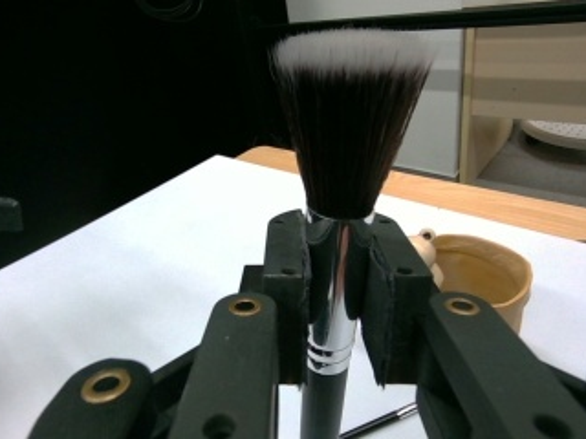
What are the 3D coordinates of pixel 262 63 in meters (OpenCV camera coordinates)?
(-0.116, -0.606, 1.538)

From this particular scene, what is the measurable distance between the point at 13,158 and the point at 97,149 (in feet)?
0.74

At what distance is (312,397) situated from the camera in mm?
119

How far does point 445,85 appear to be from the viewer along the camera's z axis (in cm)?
141.8

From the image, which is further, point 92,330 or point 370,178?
point 92,330

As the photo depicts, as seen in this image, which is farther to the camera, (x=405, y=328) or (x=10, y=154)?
(x=10, y=154)

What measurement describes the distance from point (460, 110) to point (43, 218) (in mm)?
1411

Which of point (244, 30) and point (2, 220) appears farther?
point (244, 30)

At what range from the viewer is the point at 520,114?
1.34 meters

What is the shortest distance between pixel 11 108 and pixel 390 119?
4.055 feet

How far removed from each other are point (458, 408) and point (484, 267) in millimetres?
240

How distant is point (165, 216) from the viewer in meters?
0.54

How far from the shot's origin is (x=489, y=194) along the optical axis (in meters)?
0.49

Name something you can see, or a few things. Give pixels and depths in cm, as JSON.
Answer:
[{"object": "makeup brush", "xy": [345, 172], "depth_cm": 7.8}]

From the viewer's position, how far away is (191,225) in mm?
512

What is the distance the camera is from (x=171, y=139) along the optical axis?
141.6 cm

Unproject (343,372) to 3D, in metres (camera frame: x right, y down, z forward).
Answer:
(0.014, 0.044, 0.113)

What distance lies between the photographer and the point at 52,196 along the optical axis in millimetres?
1140
